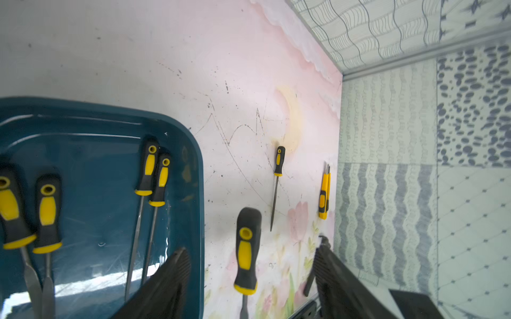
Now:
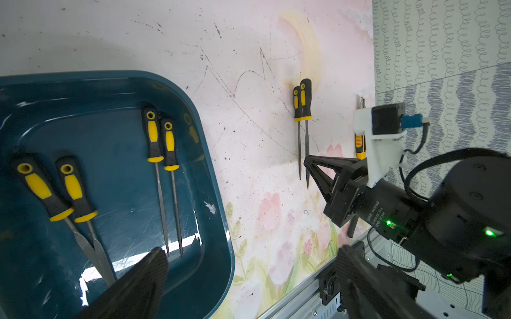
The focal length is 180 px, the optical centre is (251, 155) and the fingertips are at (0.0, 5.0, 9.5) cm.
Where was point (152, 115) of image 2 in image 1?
[154, 149]
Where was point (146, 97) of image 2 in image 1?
[152, 131]
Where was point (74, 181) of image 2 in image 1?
[51, 204]
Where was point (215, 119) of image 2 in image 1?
[208, 162]
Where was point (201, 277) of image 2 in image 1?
out of view
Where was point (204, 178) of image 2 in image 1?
[186, 219]
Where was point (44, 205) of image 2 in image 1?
[3, 228]
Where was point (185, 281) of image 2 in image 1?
out of view
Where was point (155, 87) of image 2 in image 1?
[163, 125]
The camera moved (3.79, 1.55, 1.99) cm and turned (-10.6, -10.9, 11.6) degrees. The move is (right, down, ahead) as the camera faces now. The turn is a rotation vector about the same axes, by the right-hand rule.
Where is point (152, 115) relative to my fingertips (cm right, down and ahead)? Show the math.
Same point in image 1: (154, 149)
Lens distortion: small
With the camera's turn undone = (154, 149) rotated by (10.6, 10.9, -11.6) degrees = (191, 132)
Disparity in x = 191 - 152 = 39 px
Pixels from centre = 191 - 251 = -60 px
Depth = (focal length * move right - pixels from centre * move ahead) / disparity = (180 * 3.79 - (-60) * 1.99) / 39 = (682.2 - (-119.4)) / 39 = 801.6 / 39 = 20.6 cm
Right of the camera ≈ -11.5 cm
Down from the camera ≈ -4.3 cm
From the fingertips = (right, down, depth) - fingertips = (-11.5, -4.3, 20.6) - (0.0, 5.0, 9.5) = (-11.5, -9.3, 11.1) cm
Between the fingers? no
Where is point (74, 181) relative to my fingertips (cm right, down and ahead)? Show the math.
Same point in image 1: (51, 204)
Lens distortion: small
With the camera's turn undone = (51, 204) rotated by (10.6, 10.9, -11.6) degrees = (129, 193)
Disparity in x = 129 - 74 = 55 px
Pixels from centre = 129 - 251 = -122 px
Depth = (focal length * move right - pixels from centre * move ahead) / disparity = (180 * 3.79 - (-122) * 1.99) / 55 = (682.2 - (-242.78)) / 55 = 924.98 / 55 = 16.8 cm
Right of the camera = (x - centre x) * depth / focal length = (74 - 251) * 16.8 / 180 = -16.5 cm
Down from the camera = (y - centre y) * depth / focal length = (181 - 155) * 16.8 / 180 = 2.4 cm
From the fingertips = (right, down, depth) - fingertips = (-16.5, 2.4, 16.8) - (0.0, 5.0, 9.5) = (-16.5, -2.6, 7.3) cm
Between the fingers? no
